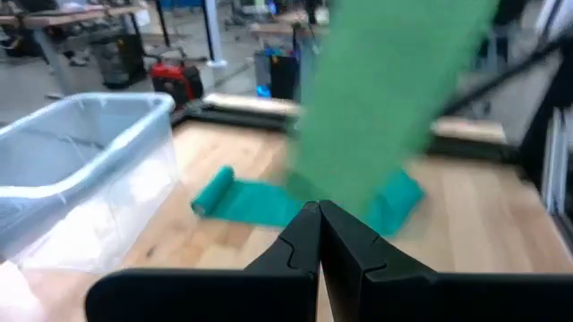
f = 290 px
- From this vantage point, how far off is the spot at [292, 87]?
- 2389 millimeters.
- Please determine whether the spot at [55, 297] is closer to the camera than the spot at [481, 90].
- Yes.
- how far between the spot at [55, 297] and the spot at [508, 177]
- 708 millimeters.
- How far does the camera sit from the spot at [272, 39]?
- 2284 millimeters.
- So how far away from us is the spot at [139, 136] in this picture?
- 379 millimeters.
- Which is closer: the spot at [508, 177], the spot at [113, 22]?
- The spot at [508, 177].
